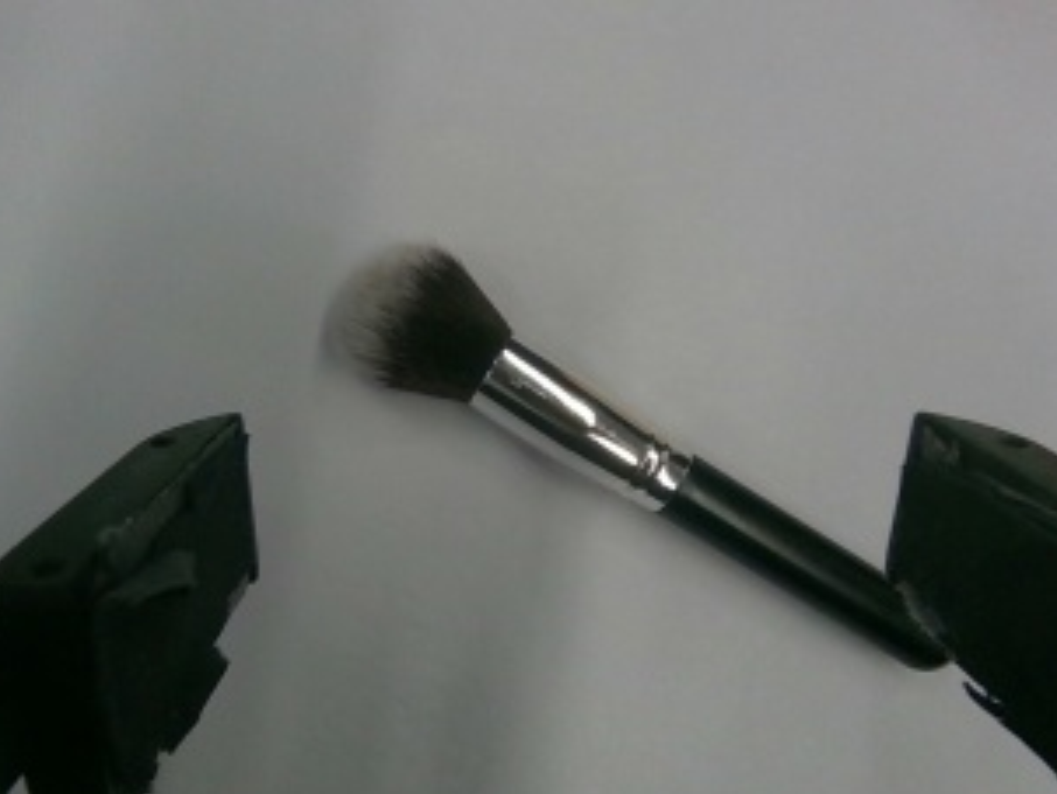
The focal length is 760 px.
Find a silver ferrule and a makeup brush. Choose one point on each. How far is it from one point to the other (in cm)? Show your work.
Silver ferrule: pixel (530, 397), depth ≈ 17.1 cm
Makeup brush: pixel (425, 334), depth ≈ 16.6 cm
Gap across the image ≈ 2.7 cm
Depth gap = 17.1 − 16.6 = 0.5 cm
Straight-line distance = √(gap across the image² + depth gap²) = √(2.7² + 0.5²) = 2.7 cm
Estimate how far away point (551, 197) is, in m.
0.198
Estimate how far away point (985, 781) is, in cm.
18.5
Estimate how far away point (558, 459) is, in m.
0.177
